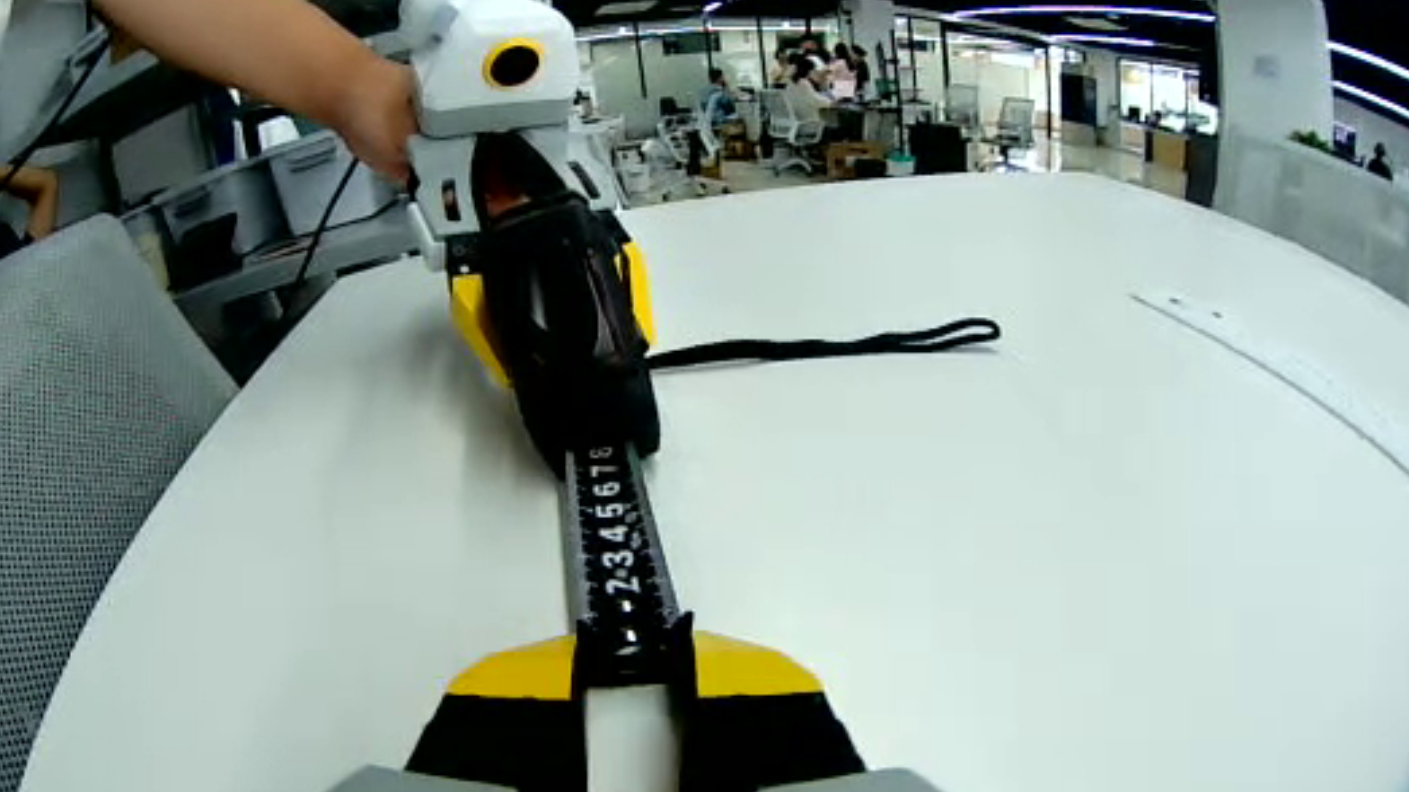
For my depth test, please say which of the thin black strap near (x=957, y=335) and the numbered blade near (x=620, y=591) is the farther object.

The thin black strap.

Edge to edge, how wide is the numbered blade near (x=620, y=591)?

Something like 2.4 cm.

